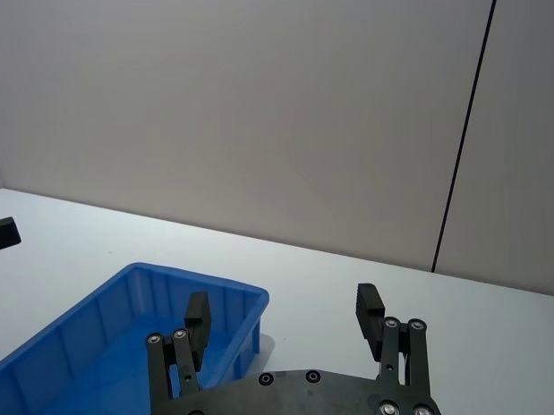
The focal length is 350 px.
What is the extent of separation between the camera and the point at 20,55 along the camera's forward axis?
0.685m

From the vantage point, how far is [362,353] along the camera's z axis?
39.9 cm

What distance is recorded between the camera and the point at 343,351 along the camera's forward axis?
1.318 feet

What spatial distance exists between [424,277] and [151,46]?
1.913ft

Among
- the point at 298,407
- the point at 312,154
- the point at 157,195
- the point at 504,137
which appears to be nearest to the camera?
the point at 298,407

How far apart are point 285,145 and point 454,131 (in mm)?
246

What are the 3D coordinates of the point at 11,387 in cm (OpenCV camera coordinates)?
(-21.7, 14.7, 28.2)

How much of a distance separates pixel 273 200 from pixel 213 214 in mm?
129

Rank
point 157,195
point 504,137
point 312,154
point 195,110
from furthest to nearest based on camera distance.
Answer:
point 157,195
point 195,110
point 312,154
point 504,137

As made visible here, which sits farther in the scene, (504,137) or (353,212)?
(353,212)

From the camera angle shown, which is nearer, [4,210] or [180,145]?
[180,145]

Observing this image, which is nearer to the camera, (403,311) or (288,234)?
(403,311)

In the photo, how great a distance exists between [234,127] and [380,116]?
0.236 m

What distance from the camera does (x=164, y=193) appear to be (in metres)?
0.694

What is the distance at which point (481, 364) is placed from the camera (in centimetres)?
38.9

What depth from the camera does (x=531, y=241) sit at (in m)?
0.502

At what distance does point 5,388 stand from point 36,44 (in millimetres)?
647

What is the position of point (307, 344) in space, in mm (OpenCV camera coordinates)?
(35, 160, 409)

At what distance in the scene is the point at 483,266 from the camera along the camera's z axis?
0.540m

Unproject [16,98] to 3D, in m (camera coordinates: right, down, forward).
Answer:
(-0.551, -0.230, 0.732)

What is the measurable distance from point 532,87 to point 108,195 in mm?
753

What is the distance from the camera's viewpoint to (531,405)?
34.3 cm

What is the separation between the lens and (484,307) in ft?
1.580
